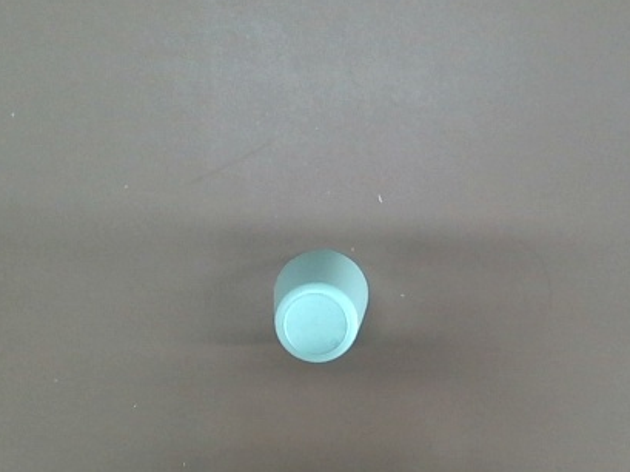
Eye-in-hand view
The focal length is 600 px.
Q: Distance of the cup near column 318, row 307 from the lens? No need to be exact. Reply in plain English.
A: Roughly 16 in.
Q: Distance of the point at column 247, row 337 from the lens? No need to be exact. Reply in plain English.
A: Roughly 19 in.
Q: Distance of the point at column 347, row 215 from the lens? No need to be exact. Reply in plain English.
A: Roughly 19 in.
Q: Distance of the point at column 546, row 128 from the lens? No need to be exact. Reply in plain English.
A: Roughly 18 in.
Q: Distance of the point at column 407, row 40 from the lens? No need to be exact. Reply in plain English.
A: Roughly 18 in.
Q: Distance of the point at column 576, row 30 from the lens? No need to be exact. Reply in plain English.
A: Roughly 17 in.
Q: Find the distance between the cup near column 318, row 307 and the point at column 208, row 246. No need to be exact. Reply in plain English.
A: 5 in or so.
